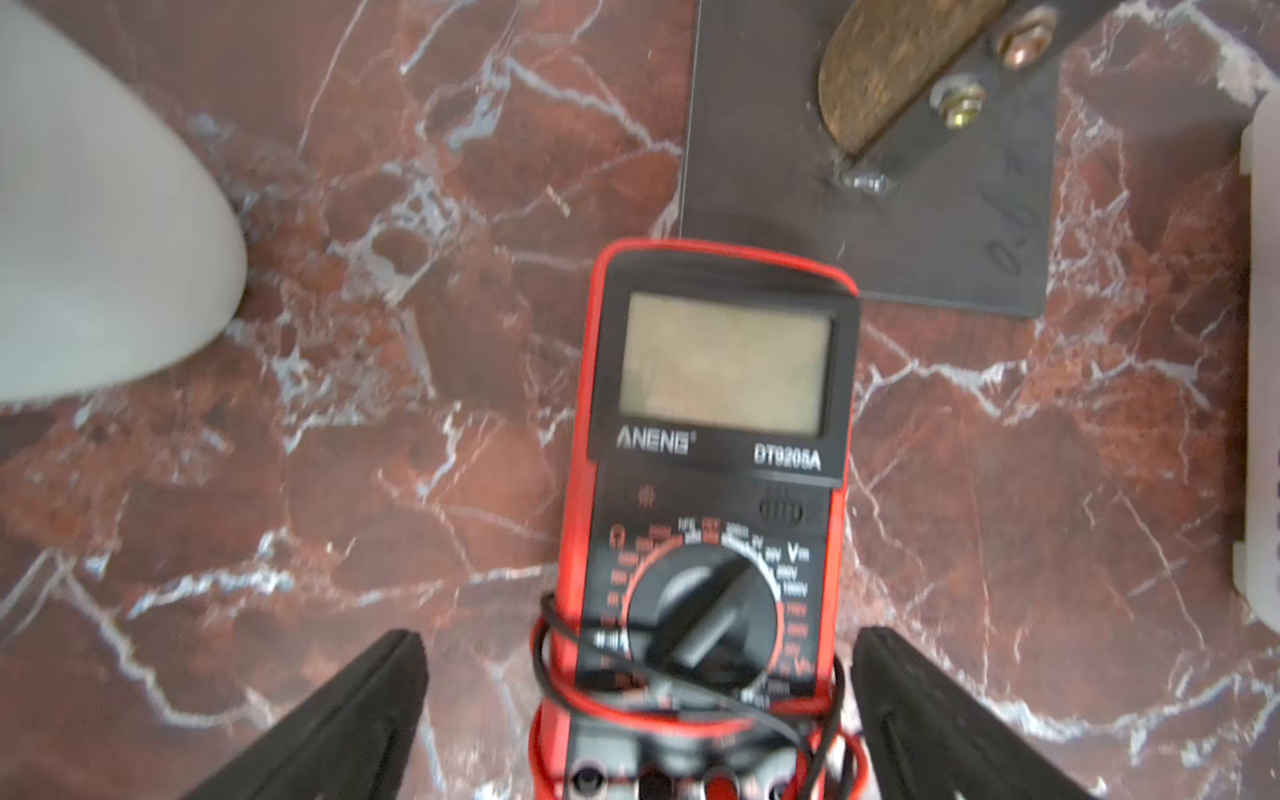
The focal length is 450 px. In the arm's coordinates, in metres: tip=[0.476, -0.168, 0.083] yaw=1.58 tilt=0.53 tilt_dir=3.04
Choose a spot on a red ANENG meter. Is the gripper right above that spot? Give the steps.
Red ANENG meter: pixel (691, 679)
Spot straight below the gripper: (629, 591)
Error right in the image ≈ 0.017 m
Error up in the image ≈ -0.021 m
Image right, in the arm's axes = (cos(yaw), sin(yaw)) = (cos(1.58), sin(1.58)) = (-0.009, 1.000)
Image up, in the arm's axes = (-sin(yaw), cos(yaw)) = (-1.000, -0.009)
Move = error right × image right + error up × image up = 0.017 × (-0.009, 1.000) + (-0.021) × (-1.000, -0.009) = (0.021, 0.017) m
Goal = tip + move = (0.476, -0.168) + (0.021, 0.017) = (0.497, -0.151) m
Length of the move = √(0.021² + 0.017²) = 0.027 m
Lined up (within 0.02 m)? 0.027 ≥ 0.02, so no
